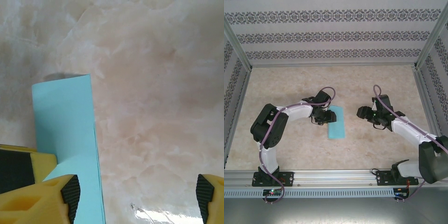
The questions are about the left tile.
<question>Which side would I find the paper located at (x=62, y=112) on relative to my fingers, left or right?</question>
<answer>left</answer>
<question>camera to the paper located at (x=62, y=112) distance pls
Measure in millimetres.</question>
<answer>247</answer>
